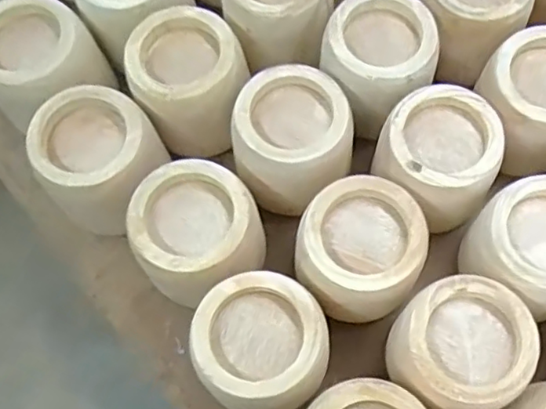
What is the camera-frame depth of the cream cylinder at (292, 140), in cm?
67.1
